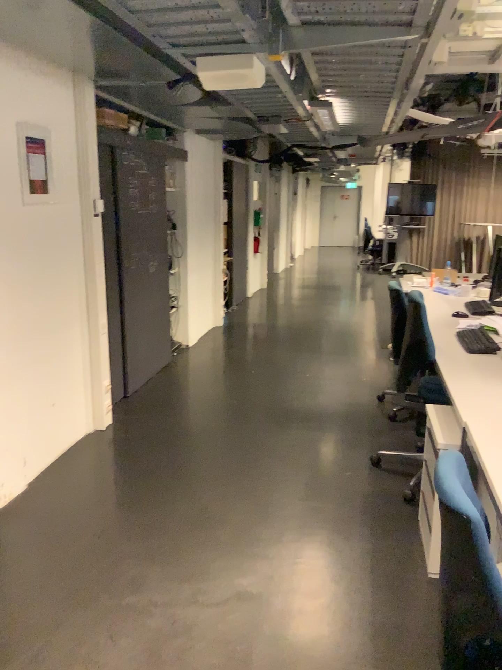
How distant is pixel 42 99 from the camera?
2965 millimetres

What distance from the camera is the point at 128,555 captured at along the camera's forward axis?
7.99 ft

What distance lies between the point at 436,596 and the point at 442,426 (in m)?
0.66

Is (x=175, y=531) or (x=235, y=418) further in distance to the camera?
(x=235, y=418)

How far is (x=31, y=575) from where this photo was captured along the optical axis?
2.29 meters

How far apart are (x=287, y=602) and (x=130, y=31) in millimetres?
2311

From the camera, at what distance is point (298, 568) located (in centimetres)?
235

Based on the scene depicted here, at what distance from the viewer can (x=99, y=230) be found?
351 centimetres

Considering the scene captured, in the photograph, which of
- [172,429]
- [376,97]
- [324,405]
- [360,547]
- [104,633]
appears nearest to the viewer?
[104,633]

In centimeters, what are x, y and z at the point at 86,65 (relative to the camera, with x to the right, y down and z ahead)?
(-92, -147, 312)

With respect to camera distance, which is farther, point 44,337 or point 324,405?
point 324,405

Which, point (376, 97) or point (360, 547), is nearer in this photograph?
point (360, 547)

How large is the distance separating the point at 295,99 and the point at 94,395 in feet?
7.57

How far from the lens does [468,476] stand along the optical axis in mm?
1436

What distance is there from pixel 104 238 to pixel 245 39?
72.0 inches

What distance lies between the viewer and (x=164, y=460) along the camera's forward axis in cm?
333

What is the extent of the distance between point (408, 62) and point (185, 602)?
8.10 feet

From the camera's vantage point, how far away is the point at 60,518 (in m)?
2.70

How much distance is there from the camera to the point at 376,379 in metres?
4.84

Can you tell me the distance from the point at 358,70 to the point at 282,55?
54 centimetres

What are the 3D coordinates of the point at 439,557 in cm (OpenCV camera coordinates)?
(74, 90, 217)

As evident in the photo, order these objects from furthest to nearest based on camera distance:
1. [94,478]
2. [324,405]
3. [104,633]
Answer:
[324,405] → [94,478] → [104,633]

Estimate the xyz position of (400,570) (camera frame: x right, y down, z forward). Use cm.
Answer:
(63, 102, 234)
